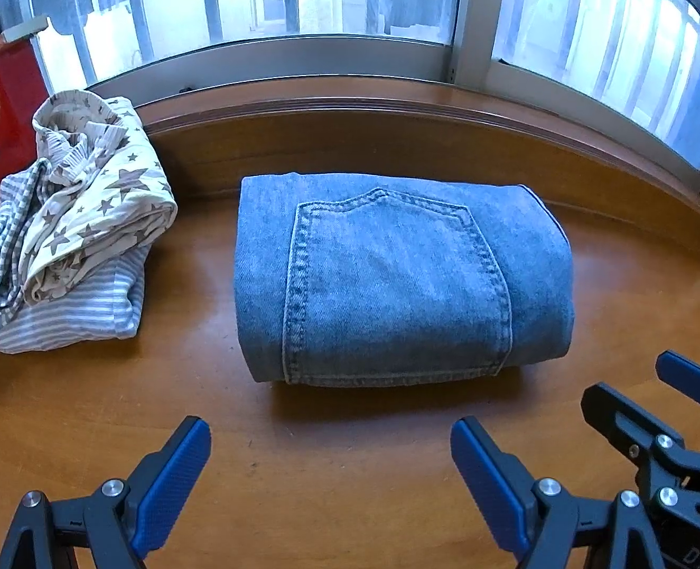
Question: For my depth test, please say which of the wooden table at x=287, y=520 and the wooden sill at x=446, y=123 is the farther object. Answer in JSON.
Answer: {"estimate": "wooden sill"}

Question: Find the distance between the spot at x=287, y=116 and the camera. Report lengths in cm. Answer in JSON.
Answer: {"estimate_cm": 24.0}

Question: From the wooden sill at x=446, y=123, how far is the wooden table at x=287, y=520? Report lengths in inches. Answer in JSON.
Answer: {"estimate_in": 12.3}

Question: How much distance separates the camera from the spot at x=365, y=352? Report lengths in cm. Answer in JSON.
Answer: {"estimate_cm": 14.8}

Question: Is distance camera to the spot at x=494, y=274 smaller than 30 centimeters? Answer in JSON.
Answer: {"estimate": true}

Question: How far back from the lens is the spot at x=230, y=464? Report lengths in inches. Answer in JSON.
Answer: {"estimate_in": 6.0}

